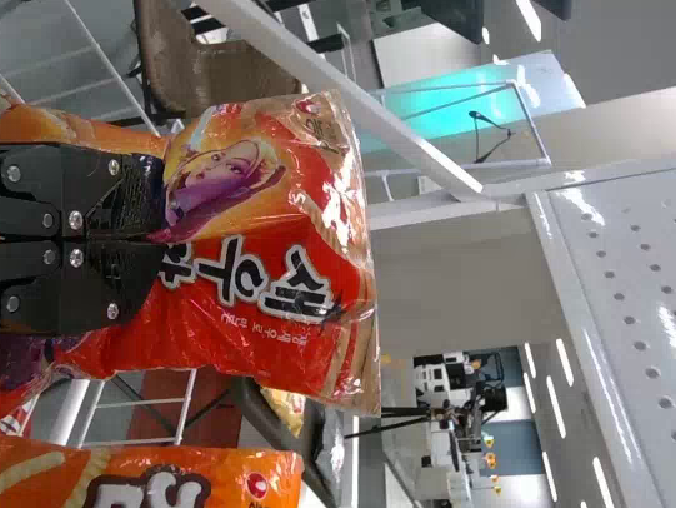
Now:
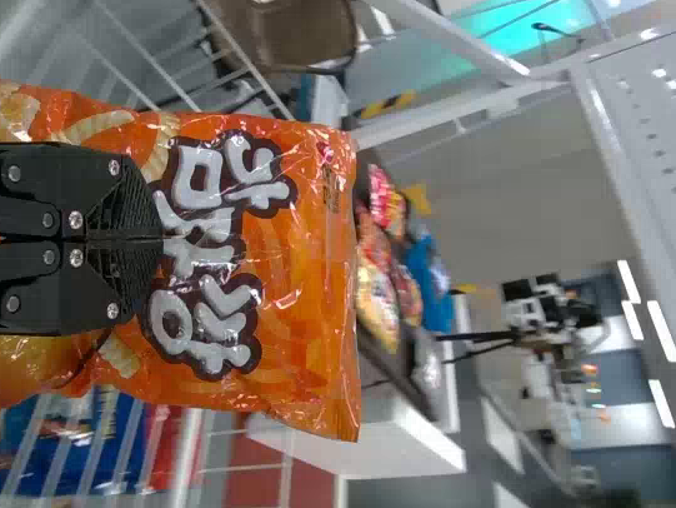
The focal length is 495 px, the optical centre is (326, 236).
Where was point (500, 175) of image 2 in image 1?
[424, 251]
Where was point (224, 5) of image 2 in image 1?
[166, 40]
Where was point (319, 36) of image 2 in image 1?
[260, 88]
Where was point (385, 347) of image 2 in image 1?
[289, 429]
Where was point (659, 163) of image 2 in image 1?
[627, 331]
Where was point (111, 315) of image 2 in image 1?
on the gripper
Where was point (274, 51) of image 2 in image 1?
[213, 93]
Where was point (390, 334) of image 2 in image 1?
[296, 416]
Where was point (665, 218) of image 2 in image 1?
[637, 407]
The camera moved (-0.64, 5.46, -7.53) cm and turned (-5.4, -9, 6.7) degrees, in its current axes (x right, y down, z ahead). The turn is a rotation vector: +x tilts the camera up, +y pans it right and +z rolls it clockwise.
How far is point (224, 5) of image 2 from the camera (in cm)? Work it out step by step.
Same point in image 1: (166, 40)
Lens distortion: small
With the camera's turn undone = (166, 40) rotated by (5.4, 9, -6.7) degrees = (220, 9)
Disparity in x = 220 - 224 = -4 px, too small to triangulate
Depth by eye: about 172.4 cm
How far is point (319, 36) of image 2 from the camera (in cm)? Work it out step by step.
Same point in image 1: (260, 88)
Lens distortion: small
With the camera's turn undone = (260, 88) rotated by (5.4, 9, -6.7) degrees = (317, 42)
Disparity in y = 42 - 36 = 6 px, too small to triangulate
Depth by eye: about 193.7 cm
